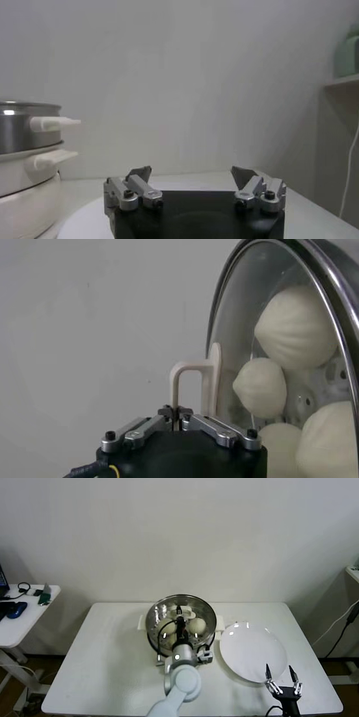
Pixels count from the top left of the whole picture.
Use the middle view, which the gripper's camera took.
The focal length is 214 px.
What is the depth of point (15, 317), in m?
0.503
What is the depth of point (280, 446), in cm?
21.0
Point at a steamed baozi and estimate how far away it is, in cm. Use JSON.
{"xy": [295, 326], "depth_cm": 17.8}
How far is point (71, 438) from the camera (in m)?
0.556
